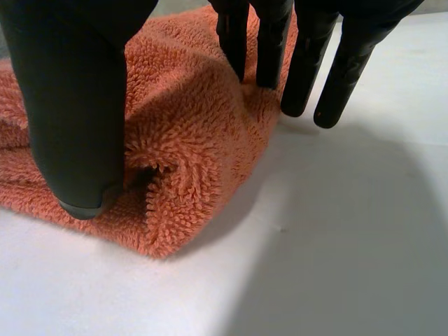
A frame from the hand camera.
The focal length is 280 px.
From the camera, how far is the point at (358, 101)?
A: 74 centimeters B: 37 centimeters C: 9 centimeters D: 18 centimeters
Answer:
D
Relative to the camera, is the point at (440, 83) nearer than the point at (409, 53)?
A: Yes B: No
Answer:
A
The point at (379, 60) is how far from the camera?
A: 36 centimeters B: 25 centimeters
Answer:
B
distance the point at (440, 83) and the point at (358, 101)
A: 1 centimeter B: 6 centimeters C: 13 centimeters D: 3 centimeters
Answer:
B
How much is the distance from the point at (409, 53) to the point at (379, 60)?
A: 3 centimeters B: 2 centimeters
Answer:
A
